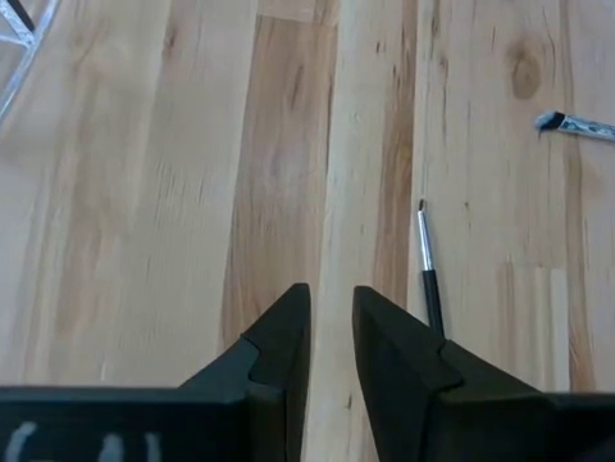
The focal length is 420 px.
closer to camera: the point at 14,265 or the point at 559,370? Pretty sure it's the point at 14,265.
Taking depth into account, what's the distance between the point at 190,265 and the thin brush near 427,262? Report lengths in centimetres. They're about 11.3 centimeters apart.
The point at 162,318 is how far from the camera? Report lengths in centimetres. Estimated at 18.1 centimeters.
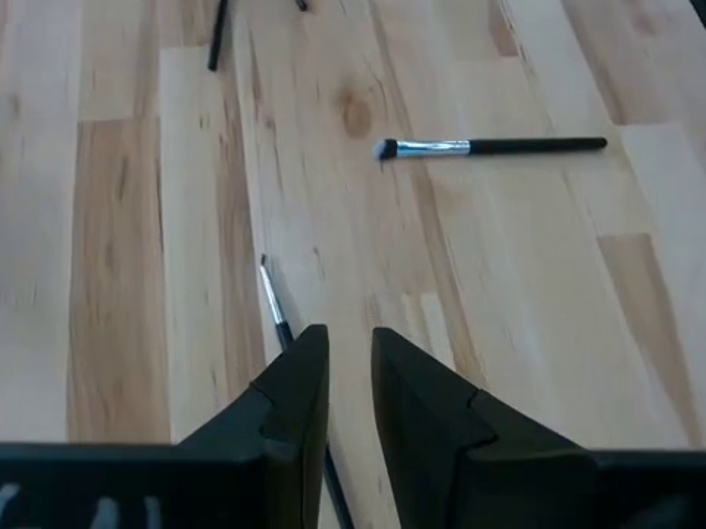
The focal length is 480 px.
closer to camera: the point at 465,90 or the thin brush near 278,303? Pretty sure it's the thin brush near 278,303.
Taking depth into account, what's the distance between the thin brush near 278,303 and the point at 289,262? Report lengths in centimetres. They're about 2.3 centimeters apart.
The point at 449,99 is how far from the camera? Report lengths in centimetres. Estimated at 28.6 centimeters.
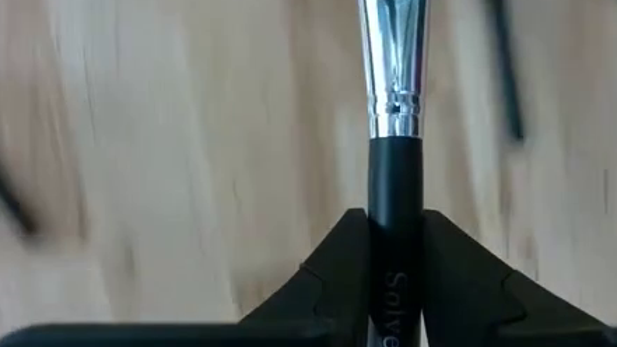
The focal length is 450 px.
closer to camera: the point at 479,164 or the fan-head brush near 393,56? Pretty sure it's the fan-head brush near 393,56.
Taking depth into account, what's the distance between the point at 330,167 and the fan-head brush near 393,56? Report lengths in centimetres. They're about 6.5 centimeters apart.
The point at 546,128 is how far from the camera? Report lengths in centimetres. Estimated at 14.8 centimeters.
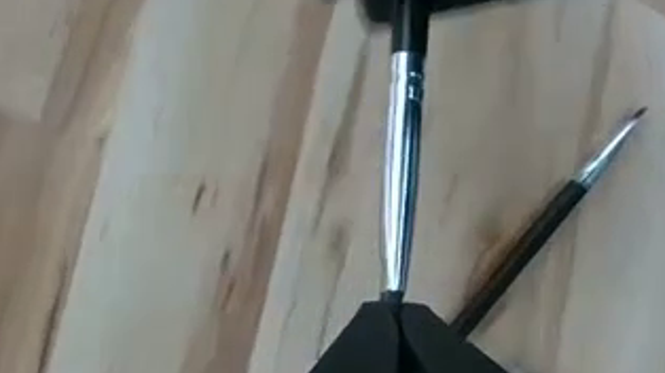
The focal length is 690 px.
closer to camera: the point at 181,107 or the silvery ferrule near 397,268? Pretty sure it's the silvery ferrule near 397,268.
Taking depth into account, what's the distance between the thin brush near 399,153 and the point at 66,344? Report lengths in centimetres. They're about 8.4 centimeters apart.
The thin brush near 399,153 is how far from the camera? Report lengths in centimetres. Estimated at 11.2 centimeters.
